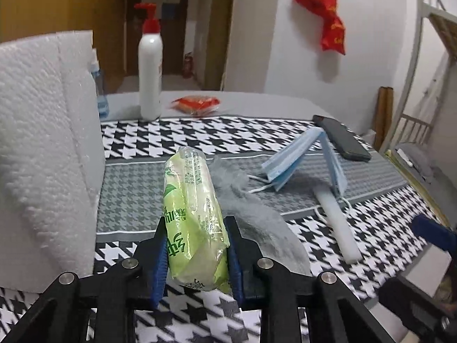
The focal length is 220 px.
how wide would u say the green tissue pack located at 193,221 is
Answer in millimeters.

29 millimeters

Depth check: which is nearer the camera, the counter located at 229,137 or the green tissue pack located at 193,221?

the green tissue pack

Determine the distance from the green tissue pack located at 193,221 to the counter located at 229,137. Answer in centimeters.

25 centimeters

